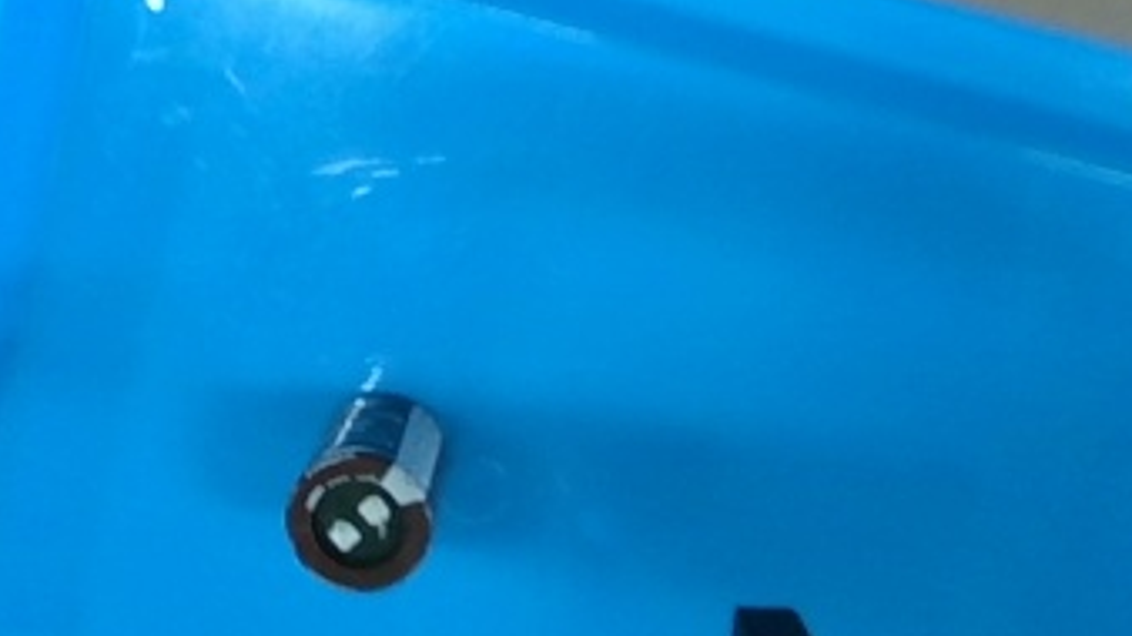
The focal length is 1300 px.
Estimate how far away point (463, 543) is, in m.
0.308
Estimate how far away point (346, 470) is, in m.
0.265
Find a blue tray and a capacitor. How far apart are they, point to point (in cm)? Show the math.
Blue tray: pixel (1056, 363), depth ≈ 29.0 cm
Capacitor: pixel (363, 497), depth ≈ 26.4 cm
Offset in the image plane ≈ 15.6 cm
Depth offset = 29.0 - 26.4 = 2.6 cm
Distance = √(offset in the image plane² + depth offset²) = √(15.6² + 2.6²) = 15.8 cm
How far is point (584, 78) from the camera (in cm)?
29.1
